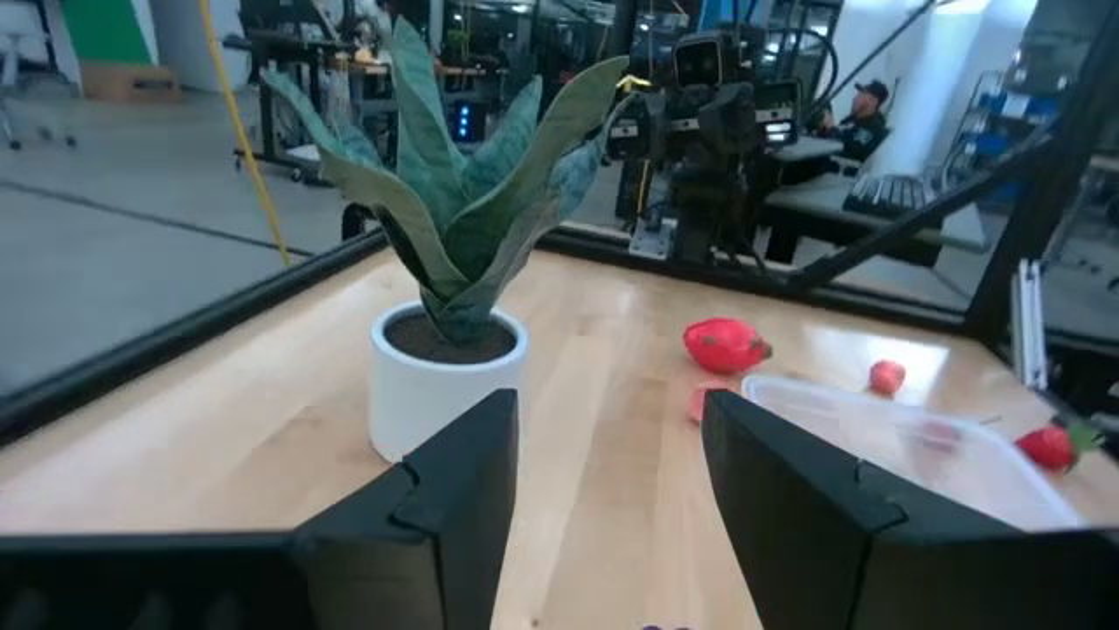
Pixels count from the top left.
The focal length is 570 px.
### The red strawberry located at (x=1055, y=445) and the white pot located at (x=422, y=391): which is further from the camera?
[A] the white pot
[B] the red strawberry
[B]

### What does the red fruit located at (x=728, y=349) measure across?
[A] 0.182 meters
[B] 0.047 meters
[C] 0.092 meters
[B]

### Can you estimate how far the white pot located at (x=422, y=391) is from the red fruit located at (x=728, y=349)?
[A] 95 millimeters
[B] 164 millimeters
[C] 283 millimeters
[C]

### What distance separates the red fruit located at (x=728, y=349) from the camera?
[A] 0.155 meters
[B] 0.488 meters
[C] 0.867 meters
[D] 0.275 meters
[B]

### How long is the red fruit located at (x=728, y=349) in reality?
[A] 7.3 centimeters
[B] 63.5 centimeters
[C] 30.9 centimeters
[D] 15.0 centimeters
[A]

